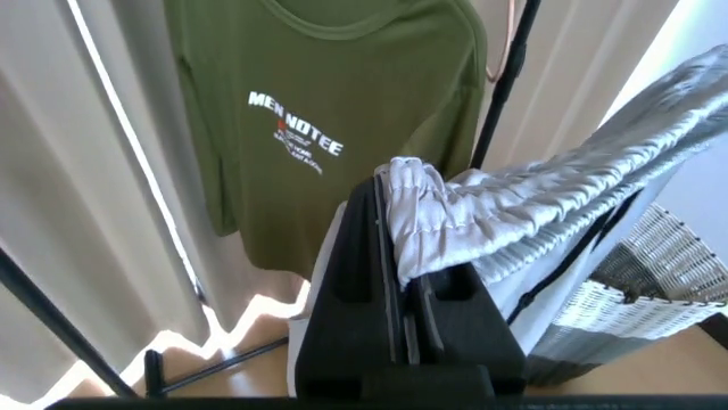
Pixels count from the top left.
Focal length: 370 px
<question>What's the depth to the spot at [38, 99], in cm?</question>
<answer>around 49.2 centimetres</answer>
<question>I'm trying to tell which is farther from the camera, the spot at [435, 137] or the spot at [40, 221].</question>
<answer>the spot at [40, 221]</answer>
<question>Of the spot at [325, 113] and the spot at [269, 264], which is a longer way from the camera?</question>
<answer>the spot at [269, 264]</answer>
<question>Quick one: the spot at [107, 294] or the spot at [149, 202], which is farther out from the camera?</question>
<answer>the spot at [107, 294]</answer>
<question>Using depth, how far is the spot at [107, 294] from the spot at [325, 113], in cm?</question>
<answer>around 68.2 centimetres</answer>
